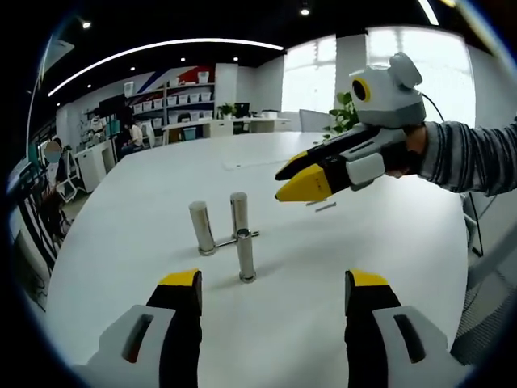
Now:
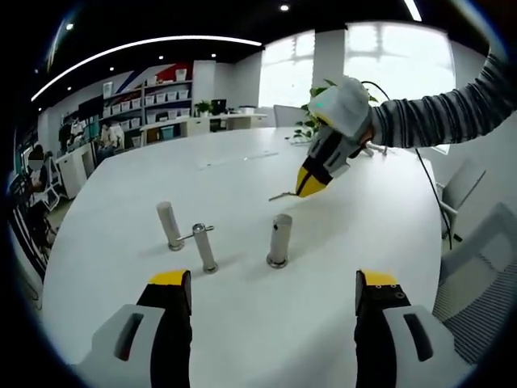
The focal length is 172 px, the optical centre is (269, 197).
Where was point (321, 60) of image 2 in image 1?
[343, 65]
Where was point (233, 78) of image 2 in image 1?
[256, 81]
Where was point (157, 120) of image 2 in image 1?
[179, 121]
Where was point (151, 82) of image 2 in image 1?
[173, 84]
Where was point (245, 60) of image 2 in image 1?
[267, 64]
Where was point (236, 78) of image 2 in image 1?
[258, 81]
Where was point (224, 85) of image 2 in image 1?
[246, 88]
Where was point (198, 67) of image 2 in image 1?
[220, 70]
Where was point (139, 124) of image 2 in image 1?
[161, 123]
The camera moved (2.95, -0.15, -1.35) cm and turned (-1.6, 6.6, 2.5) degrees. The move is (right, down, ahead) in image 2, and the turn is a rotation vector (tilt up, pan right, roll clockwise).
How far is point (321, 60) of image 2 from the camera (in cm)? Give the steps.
Match in image 1: (343, 65)
Lens distortion: too large to triangulate
Depth ~ 214.8 cm
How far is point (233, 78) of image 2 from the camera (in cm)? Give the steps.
Match in image 1: (256, 81)
Lens distortion: too large to triangulate
Depth ~ 449.3 cm
